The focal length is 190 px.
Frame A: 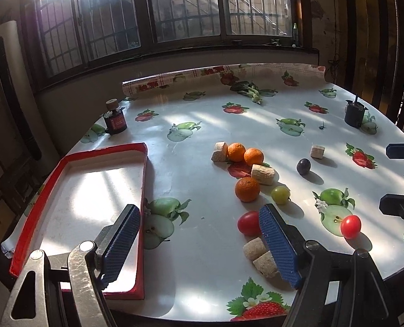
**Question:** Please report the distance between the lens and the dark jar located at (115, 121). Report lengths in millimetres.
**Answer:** 476

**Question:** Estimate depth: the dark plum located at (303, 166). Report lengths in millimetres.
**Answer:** 292

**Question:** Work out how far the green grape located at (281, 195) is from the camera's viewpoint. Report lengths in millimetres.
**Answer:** 251

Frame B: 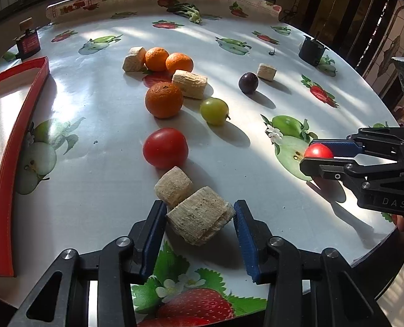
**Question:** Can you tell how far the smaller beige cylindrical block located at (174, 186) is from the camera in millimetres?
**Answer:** 122

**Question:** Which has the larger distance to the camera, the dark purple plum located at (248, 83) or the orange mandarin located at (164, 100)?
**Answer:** dark purple plum

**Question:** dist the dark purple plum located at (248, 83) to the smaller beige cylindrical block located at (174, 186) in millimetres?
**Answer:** 168

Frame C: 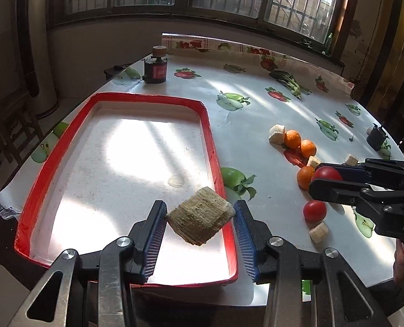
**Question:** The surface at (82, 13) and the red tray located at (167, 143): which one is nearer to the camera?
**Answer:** red tray located at (167, 143)

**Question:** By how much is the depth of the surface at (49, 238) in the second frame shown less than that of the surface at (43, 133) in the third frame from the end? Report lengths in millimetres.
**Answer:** 1368

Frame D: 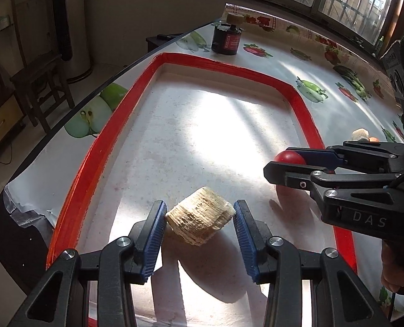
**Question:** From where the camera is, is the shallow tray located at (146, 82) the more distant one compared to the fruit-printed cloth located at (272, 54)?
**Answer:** Nope.

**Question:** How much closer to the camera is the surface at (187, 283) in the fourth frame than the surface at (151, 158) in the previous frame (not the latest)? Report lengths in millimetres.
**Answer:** 147

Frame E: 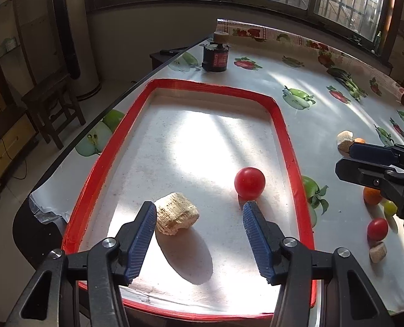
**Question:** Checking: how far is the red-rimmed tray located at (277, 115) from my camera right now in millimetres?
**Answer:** 267

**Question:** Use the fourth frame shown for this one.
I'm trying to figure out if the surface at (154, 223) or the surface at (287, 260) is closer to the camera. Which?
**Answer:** surface at (287, 260)

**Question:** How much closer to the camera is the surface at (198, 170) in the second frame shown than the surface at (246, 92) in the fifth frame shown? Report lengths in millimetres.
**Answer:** 136

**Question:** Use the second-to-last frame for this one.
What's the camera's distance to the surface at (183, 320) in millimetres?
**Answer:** 91

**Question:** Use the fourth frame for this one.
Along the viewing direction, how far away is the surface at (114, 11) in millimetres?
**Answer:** 1173

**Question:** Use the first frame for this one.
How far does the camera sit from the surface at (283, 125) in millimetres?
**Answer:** 437

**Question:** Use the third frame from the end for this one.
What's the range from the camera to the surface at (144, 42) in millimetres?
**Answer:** 1270

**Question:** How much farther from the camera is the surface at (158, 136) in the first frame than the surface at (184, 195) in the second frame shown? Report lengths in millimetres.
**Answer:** 330

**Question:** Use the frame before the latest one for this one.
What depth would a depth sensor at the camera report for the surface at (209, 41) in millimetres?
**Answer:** 367

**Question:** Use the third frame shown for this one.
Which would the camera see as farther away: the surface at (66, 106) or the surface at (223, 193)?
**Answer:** surface at (66, 106)

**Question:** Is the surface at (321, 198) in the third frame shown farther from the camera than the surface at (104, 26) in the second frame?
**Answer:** Nope.

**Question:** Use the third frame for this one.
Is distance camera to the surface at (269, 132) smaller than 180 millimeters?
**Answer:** Nope.

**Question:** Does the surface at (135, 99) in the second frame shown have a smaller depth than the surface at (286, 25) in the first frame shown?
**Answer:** Yep.

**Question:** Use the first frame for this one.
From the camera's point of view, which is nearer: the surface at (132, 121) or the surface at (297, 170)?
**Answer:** surface at (297, 170)

